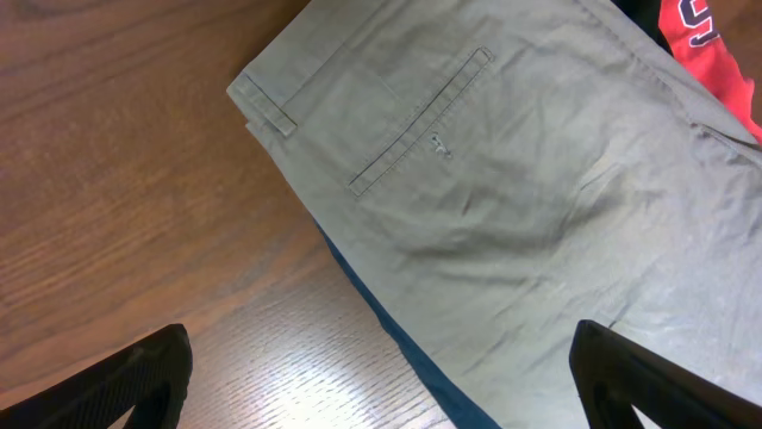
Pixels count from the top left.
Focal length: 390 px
Operator: Which is closer, the red garment at [686, 24] or the dark blue garment at [461, 410], to the gripper fingertips?
Robot: the dark blue garment
Operator: alignment move for the welt pocket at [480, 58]? No need to be exact.
Robot: 71 mm right and 57 mm up
Operator: Question for the scene: gripper goes 390 mm ahead in its facing direction — is the welt pocket still beyond it? (Y/N)
Robot: N
